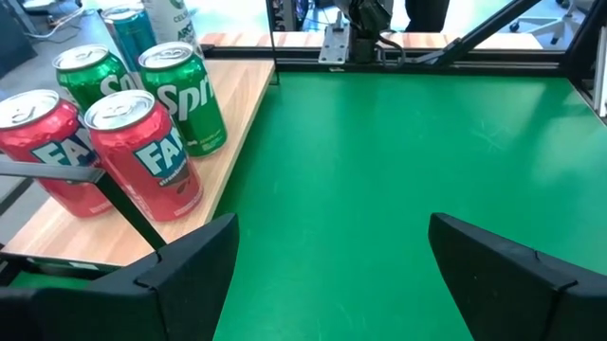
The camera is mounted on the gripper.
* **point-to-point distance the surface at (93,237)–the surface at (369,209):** 11.9 inches
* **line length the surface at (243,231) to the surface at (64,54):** 10.8 inches
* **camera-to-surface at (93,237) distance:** 12.3 inches
